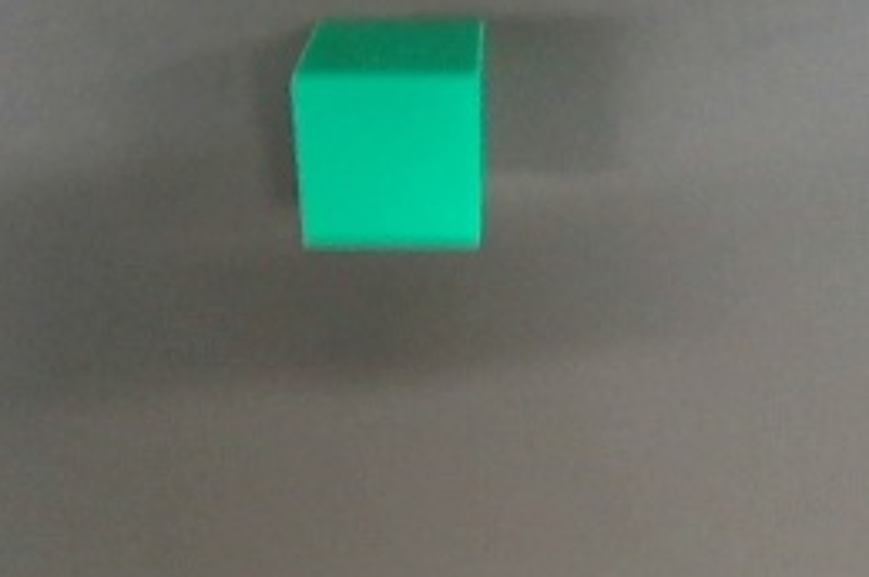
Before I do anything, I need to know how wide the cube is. 37 millimeters
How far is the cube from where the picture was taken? 251 millimeters
